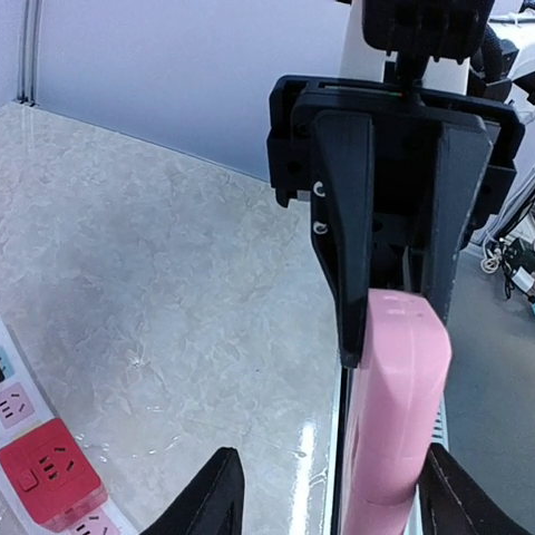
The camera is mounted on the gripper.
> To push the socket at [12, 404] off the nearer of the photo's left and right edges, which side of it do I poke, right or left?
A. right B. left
A
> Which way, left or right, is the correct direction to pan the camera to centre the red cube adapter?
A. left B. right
A
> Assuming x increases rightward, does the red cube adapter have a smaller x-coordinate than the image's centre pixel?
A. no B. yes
B
